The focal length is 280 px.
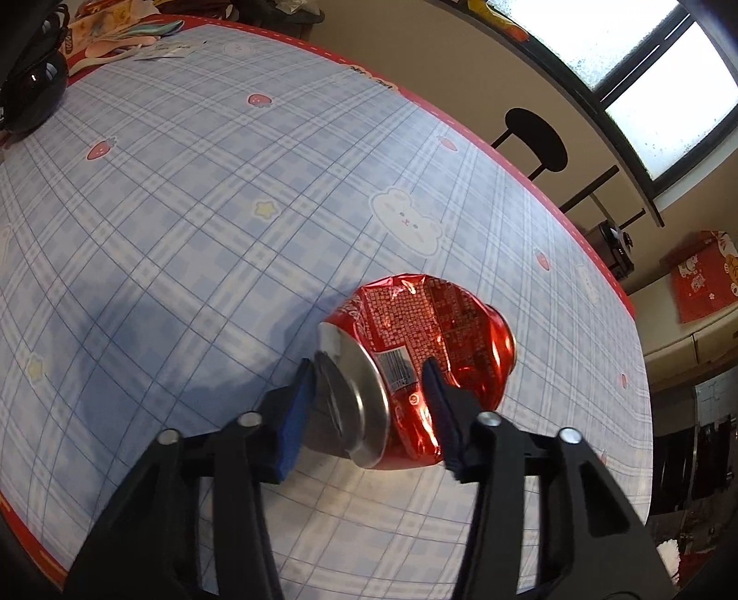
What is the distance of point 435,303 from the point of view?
148 mm

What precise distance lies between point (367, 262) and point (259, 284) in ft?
0.23

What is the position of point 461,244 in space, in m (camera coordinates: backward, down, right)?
(-0.233, -0.044, 0.079)

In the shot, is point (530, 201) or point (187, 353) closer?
point (187, 353)

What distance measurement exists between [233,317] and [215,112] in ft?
0.64

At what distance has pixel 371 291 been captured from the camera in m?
0.14

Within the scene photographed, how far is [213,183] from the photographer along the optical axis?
0.16 m

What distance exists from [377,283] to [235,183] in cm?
12.4

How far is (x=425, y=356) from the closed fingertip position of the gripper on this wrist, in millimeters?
28

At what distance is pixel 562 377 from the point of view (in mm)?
228

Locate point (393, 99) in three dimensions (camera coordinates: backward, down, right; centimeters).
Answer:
(-31.2, -26.3, 3.2)

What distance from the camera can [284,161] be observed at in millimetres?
194

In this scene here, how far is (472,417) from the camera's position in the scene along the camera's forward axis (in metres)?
0.08

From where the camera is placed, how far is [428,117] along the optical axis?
1.061 ft

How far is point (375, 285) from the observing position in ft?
0.45

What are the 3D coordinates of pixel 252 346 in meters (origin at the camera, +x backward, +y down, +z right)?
(-0.137, 0.026, -0.060)

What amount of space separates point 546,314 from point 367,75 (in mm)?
392

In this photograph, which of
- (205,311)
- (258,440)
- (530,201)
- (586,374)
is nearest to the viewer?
(258,440)

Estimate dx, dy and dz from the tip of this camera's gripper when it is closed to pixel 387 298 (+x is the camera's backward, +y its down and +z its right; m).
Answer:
(-0.007, -0.034, 0.009)

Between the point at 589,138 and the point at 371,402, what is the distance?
54.08 inches

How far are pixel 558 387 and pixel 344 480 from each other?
0.712 feet

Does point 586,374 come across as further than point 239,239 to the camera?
Yes

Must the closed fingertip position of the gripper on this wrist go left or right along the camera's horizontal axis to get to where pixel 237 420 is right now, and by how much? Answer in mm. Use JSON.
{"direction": "left", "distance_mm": 40}

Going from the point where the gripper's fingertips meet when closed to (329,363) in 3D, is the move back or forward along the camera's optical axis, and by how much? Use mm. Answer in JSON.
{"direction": "back", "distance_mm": 24}

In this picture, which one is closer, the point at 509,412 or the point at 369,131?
the point at 509,412

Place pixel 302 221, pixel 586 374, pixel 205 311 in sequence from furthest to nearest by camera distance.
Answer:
1. pixel 586 374
2. pixel 302 221
3. pixel 205 311

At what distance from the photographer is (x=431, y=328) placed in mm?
142
